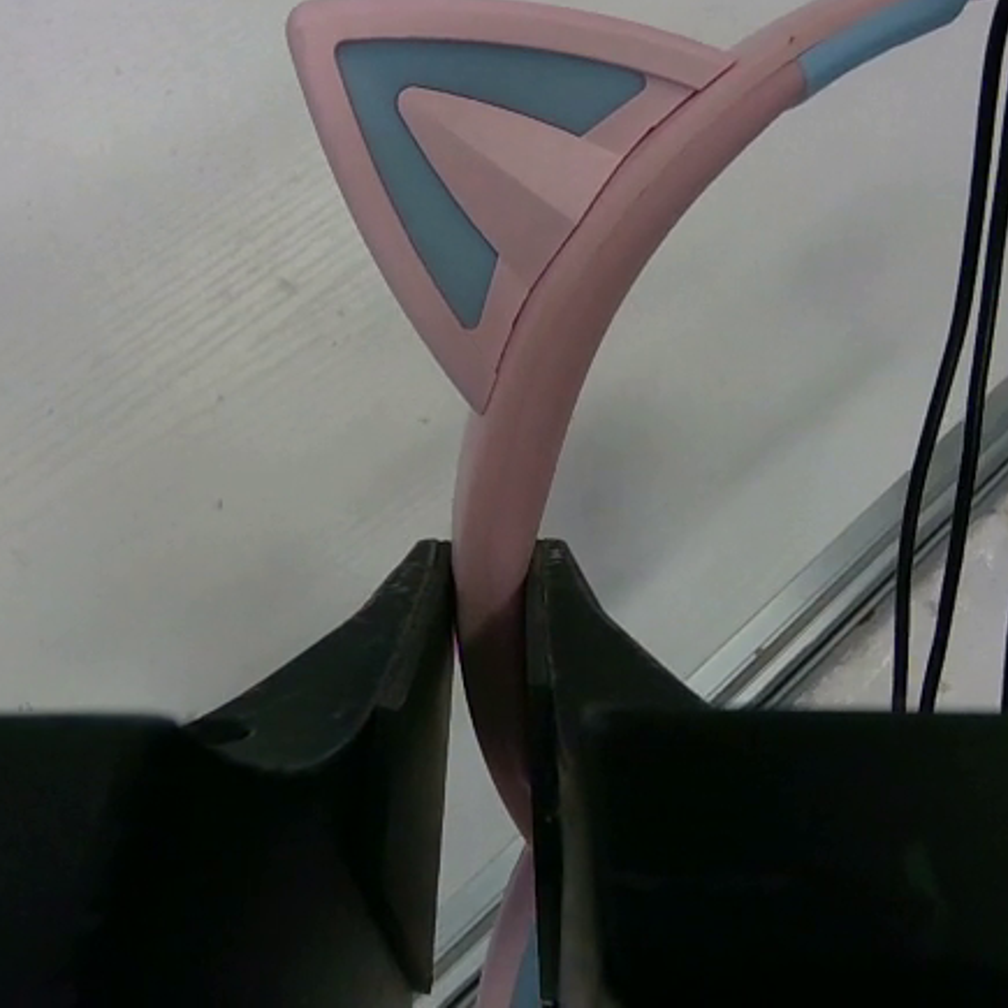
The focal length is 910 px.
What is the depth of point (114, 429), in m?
0.291
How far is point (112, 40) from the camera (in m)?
0.294
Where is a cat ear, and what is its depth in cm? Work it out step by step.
Position in the image: (476, 121)
Opposite edges: (294, 11), (582, 218)
Size in the image = √((582 - 294)² + (218 - 11)²) = 355 px
Real size ≈ 4.3 cm
Distance = focal length · real size / size in the image = 910 · 4.3 / 355 = 11.0 cm
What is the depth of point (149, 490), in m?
0.294
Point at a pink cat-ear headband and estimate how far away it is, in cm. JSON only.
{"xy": [515, 149], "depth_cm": 11.3}
